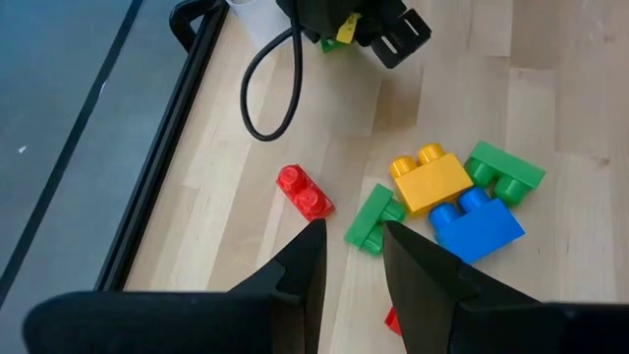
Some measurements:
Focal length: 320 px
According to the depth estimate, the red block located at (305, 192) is 31.5 cm from the camera.
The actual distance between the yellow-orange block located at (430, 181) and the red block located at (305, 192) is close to 12.2 cm.
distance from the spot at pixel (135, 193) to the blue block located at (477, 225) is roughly 37.1 cm
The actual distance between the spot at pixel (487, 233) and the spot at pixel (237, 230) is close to 25.2 cm.
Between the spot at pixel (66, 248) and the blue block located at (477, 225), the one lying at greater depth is the spot at pixel (66, 248).
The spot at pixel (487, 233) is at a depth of 28.0 cm.
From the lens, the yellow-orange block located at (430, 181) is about 30.4 cm away.
